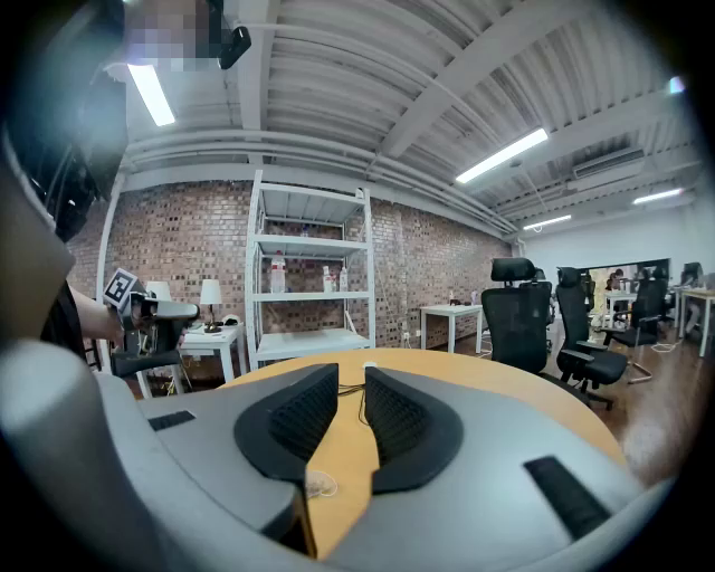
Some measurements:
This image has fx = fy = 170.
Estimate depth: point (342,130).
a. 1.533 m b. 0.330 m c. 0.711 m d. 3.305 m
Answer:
a
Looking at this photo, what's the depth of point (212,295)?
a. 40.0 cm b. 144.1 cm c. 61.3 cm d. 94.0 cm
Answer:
d
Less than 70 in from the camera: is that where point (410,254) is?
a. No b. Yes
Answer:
a
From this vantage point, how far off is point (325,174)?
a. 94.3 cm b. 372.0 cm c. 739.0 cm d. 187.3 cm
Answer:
d
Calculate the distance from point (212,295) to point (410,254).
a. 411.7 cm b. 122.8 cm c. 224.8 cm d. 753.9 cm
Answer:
c
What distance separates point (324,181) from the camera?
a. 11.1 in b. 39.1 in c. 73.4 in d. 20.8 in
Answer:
c
